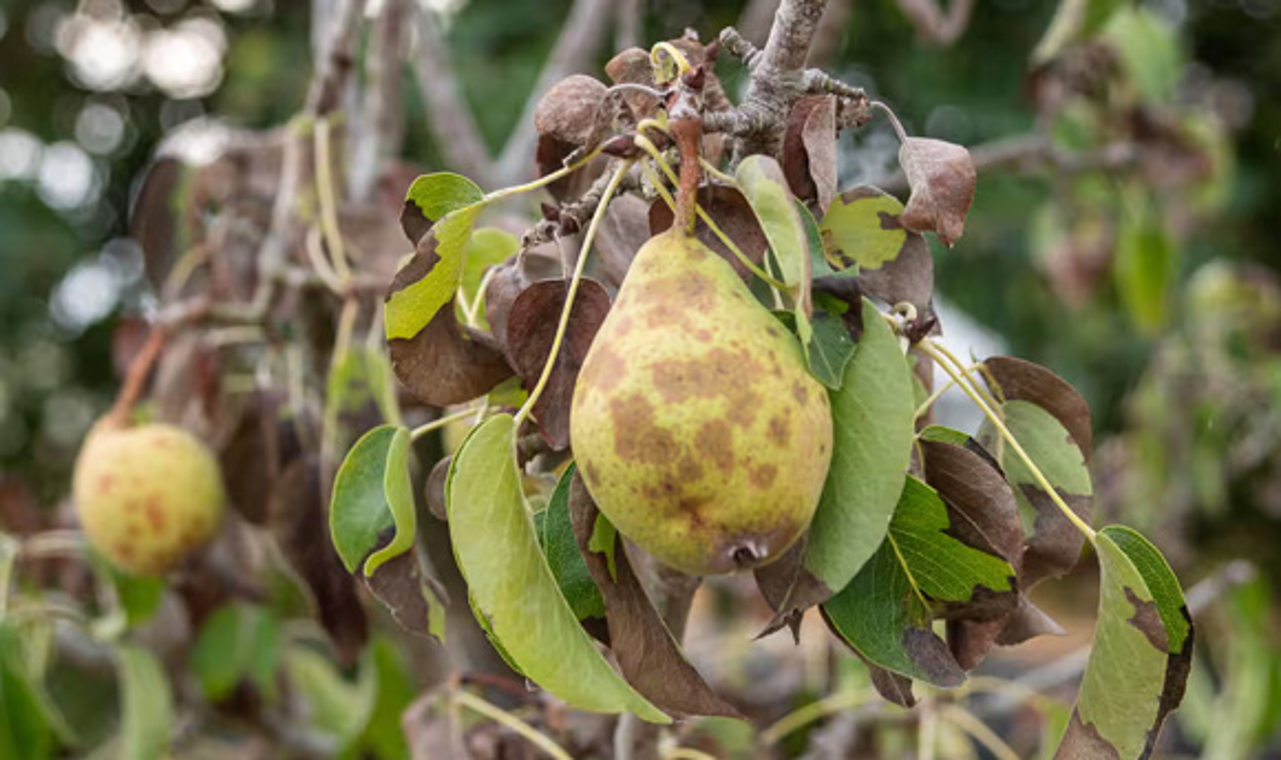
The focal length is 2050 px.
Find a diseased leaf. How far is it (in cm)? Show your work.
Position in the image: (860, 465)
Opposite edges: (822, 599), (893, 334)
Size in pixels = √((893 - 822)² + (599 - 334)²) = 274 px
Real size ≈ 6.4 cm
Distance = focal length × real size / size in pixels = 2050 × 6.4 / 274 = 47.9 cm
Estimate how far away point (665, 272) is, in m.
0.479
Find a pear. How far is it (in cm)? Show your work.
Position in the image: (699, 416)
Opposite edges: (659, 235), (738, 566)
Size in pixels = √((738 - 659)² + (566 - 235)²) = 340 px
Real size ≈ 7.7 cm
Distance = focal length × real size / size in pixels = 2050 × 7.7 / 340 = 46.4 cm
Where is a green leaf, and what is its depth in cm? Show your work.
Position in the image: (524, 579)
Opposite edges: (460, 451), (590, 710)
Size in pixels = √((590 - 460)² + (710 - 451)²) = 290 px
Real size ≈ 6.8 cm
Distance = focal length × real size / size in pixels = 2050 × 6.8 / 290 = 48.1 cm
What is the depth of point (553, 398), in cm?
52.2
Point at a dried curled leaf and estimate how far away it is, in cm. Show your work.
Position in the image: (639, 624)
Opposite edges: (573, 476), (692, 714)
Size in pixels = √((692 - 573)² + (714 - 476)²) = 266 px
Real size ≈ 6.6 cm
Distance = focal length × real size / size in pixels = 2050 × 6.6 / 266 = 50.9 cm
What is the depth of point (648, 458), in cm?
45.4
